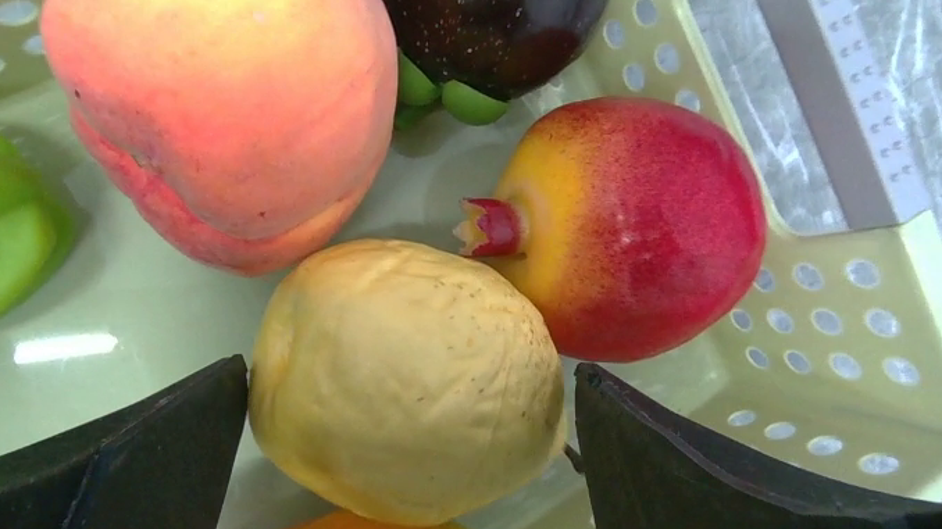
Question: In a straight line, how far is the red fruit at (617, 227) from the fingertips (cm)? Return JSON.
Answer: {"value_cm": 6.1}

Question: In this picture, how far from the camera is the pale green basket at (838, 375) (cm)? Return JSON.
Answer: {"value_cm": 17.9}

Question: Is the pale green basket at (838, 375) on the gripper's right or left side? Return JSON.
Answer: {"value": "right"}

